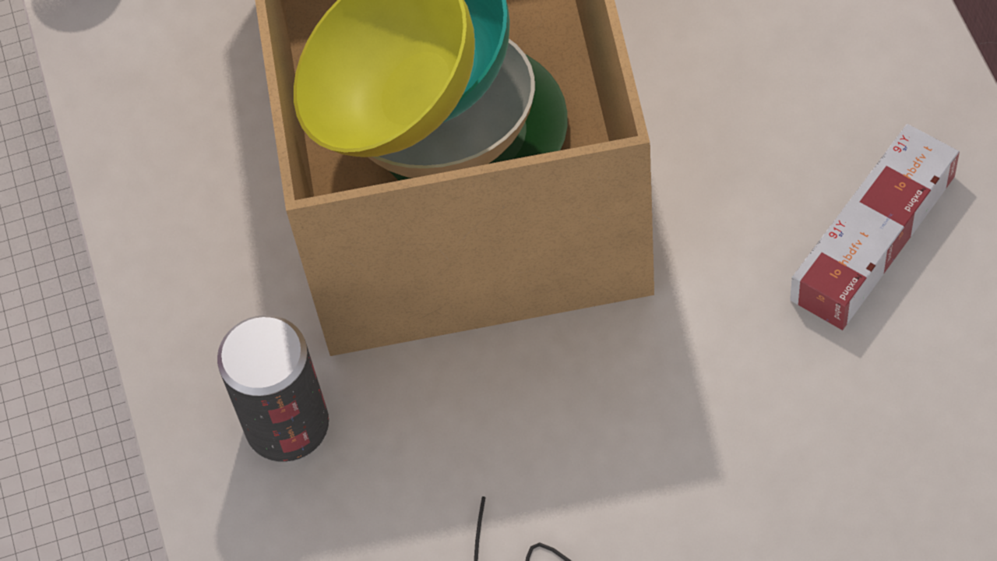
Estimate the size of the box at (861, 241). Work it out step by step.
Real size ≈ 17.5 cm
Endpoints: (811, 311), (937, 139)
Size in pixels = √((937 − 811)² + (311 − 139)²) = 213 px
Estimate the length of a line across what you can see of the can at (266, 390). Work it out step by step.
Real size ≈ 6.4 cm
Endpoints: (232, 402), (315, 374)
Size in pixels = √((315 − 232)² + (402 − 374)²) = 88 px
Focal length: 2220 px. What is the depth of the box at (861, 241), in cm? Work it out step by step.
Distance from the camera = focal length × real size ÷ size in pixels = 2220 × 17.5 ÷ 213 = 182.4 cm
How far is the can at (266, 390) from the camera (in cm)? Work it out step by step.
Distance from the camera = focal length × real size ÷ size in pixels = 2220 × 6.4 ÷ 88 = 161.5 cm
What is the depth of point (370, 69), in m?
1.719
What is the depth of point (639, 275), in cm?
172.2
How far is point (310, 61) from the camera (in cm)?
170.6
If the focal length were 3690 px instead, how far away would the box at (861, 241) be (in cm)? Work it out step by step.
Distance from the camera = focal length × real size ÷ size in pixels = 3690 × 17.5 ÷ 213 = 303.2 cm
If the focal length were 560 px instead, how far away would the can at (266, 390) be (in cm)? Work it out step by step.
Distance from the camera = focal length × real size ÷ size in pixels = 560 × 6.4 ÷ 88 = 40.7 cm
